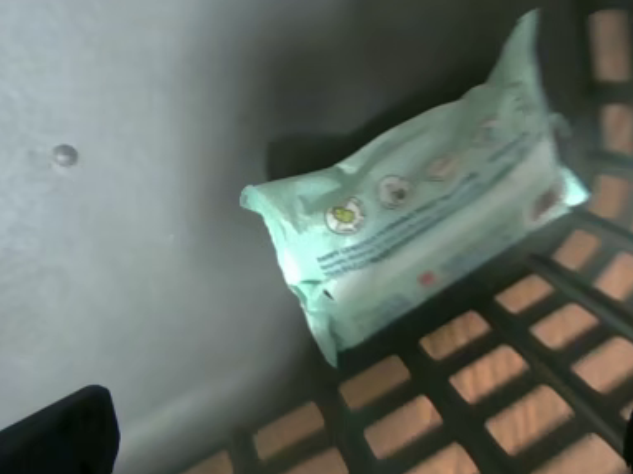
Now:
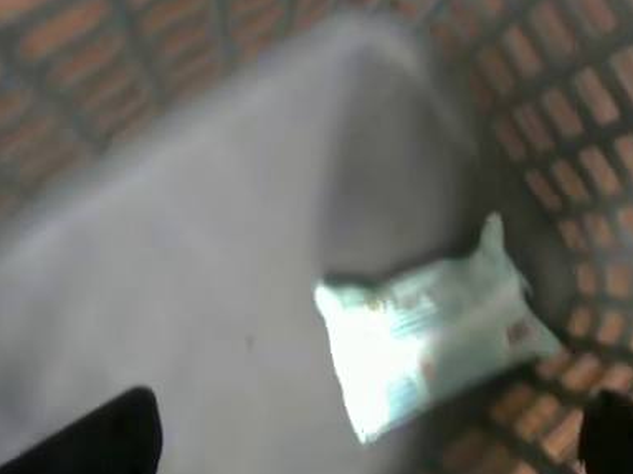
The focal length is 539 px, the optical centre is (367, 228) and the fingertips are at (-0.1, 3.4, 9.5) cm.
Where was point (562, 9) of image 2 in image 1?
out of view
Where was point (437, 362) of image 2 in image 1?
[440, 268]
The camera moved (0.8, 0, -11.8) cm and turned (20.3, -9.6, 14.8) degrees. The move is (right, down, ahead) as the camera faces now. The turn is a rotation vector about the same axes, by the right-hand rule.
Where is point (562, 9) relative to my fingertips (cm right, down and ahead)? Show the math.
In image 1: out of view, so can't triangulate
Estimated depth ≈ 23.0 cm
Right of the camera ≈ 8.4 cm
Down from the camera ≈ -9.5 cm
Offset = (right, down, depth) − fingertips = (8.4, -9.5, 23.0) − (-0.1, 3.4, 9.5) = (8.5, -12.9, 13.5) cm
Would closing now pinch that exact spot? no
